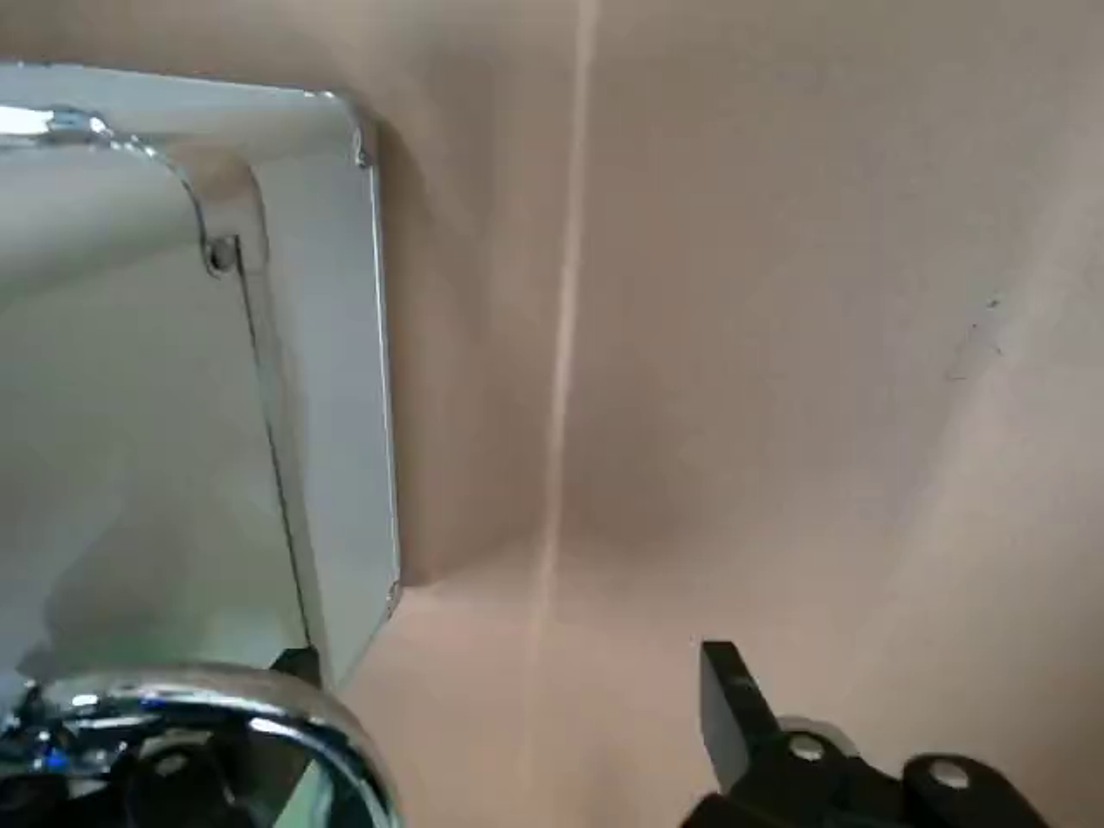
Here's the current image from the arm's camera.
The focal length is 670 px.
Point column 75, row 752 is 7.3 in above the table.
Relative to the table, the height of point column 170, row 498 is 5.4 in.
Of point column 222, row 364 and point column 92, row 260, point column 92, row 260 is higher.
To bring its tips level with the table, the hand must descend 5.4 in.
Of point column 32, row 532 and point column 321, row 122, point column 32, row 532 is higher.
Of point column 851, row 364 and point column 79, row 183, point column 851, row 364 is lower.
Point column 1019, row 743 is 0.0 in above the table.
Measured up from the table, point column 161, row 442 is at 5.4 in.
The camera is 9.5 in above the table.
